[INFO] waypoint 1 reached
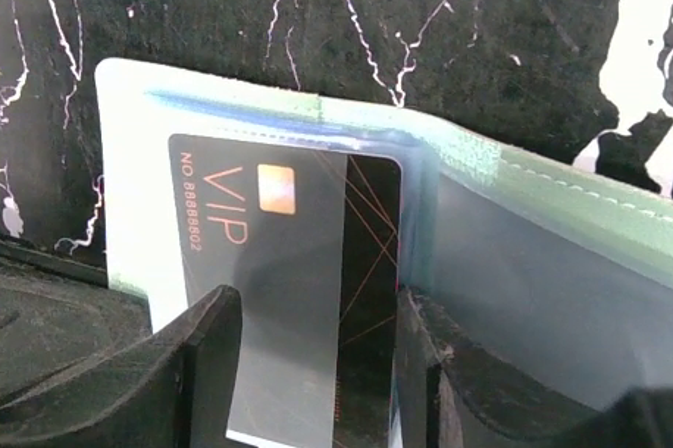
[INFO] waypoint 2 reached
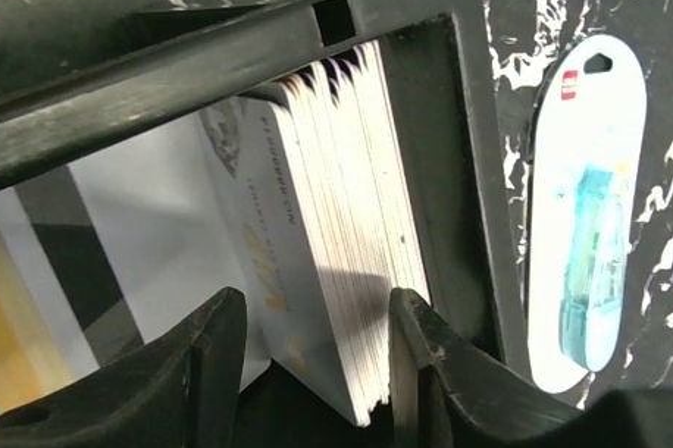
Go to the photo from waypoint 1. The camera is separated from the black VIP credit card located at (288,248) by 146 mm.
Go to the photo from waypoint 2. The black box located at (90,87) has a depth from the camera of 84 mm.
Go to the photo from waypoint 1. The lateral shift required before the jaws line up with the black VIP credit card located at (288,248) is 5 mm to the left.
